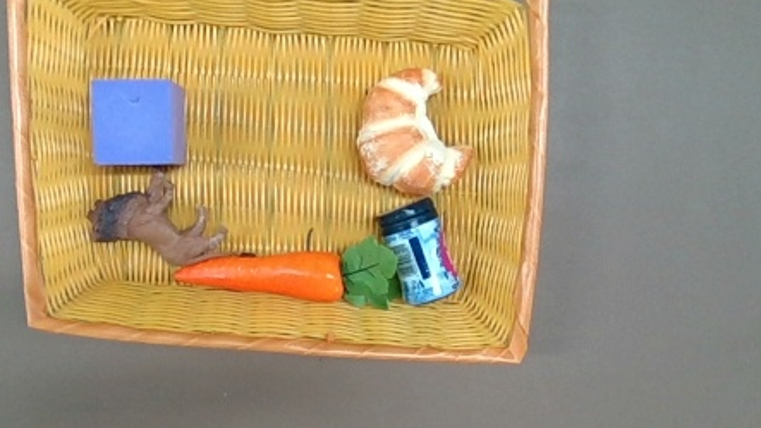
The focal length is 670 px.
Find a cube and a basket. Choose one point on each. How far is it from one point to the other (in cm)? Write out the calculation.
Cube: pixel (138, 114), depth: about 49.6 cm
Basket: pixel (275, 48), depth: about 54.3 cm
Offset in the image plane: about 11.9 cm
Depth offset = 54.3 - 49.6 = 4.7 cm
Total distance = sqrt(offset in the image plane^2 + depth offset^2) = sqrt(11.9^2 + 4.7^2) = 12.8 cm
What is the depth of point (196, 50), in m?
0.543
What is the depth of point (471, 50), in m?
0.535
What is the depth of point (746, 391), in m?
0.584
